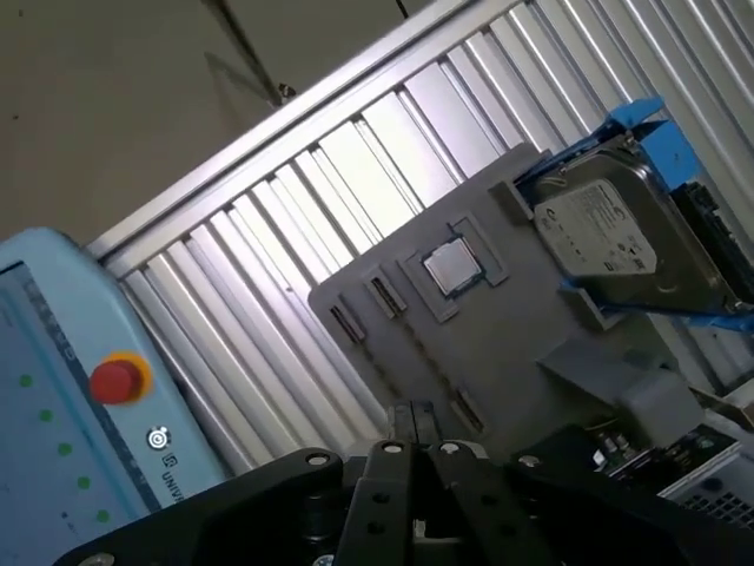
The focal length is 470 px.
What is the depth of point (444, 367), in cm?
35.2
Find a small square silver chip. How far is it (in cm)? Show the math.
Position in the image: (451, 264)
Opposite edges: (433, 279), (472, 252)
Span in the image = √((472 - 433)² + (279 - 252)²) = 47 px
Physical span ≈ 3.4 cm
Distance = focal length · physical span / span in the image = 470 · 3.4 / 47 = 34.0 cm
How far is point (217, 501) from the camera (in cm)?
9.0
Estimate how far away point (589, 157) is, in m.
0.232
